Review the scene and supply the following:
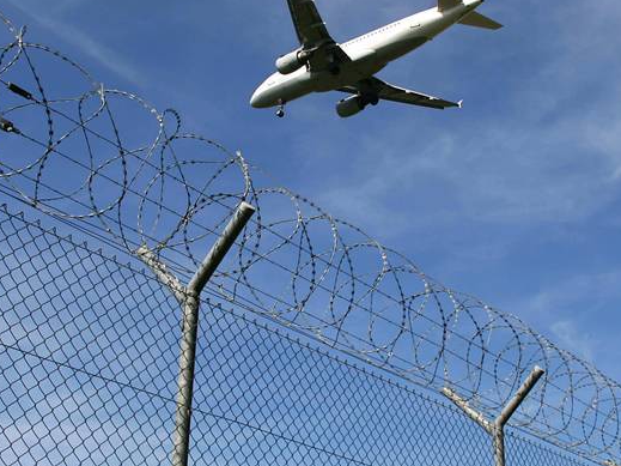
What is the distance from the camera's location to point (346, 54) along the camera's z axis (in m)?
21.3

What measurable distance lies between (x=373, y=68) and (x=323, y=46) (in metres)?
2.52

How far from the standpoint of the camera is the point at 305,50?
20366 mm

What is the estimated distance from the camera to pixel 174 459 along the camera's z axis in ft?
14.3

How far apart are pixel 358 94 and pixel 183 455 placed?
775 inches

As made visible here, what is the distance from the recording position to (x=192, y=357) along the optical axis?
15.0 feet

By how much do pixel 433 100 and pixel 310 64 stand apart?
5.46 meters

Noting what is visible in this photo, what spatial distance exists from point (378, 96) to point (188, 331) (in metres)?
19.7

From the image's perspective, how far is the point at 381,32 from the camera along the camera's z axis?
75.3ft

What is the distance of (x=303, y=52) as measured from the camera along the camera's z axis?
67.0 ft

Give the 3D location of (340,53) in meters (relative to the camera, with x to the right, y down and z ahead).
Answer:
(0.69, -4.13, 20.94)

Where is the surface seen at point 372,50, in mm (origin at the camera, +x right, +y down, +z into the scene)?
(1530, -4464, 22300)

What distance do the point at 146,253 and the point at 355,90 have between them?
63.0 feet

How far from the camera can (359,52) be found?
2226 centimetres

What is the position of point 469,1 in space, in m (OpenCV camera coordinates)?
(4.04, -5.87, 22.94)

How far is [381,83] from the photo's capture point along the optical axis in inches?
929

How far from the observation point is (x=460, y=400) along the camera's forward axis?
22.3ft
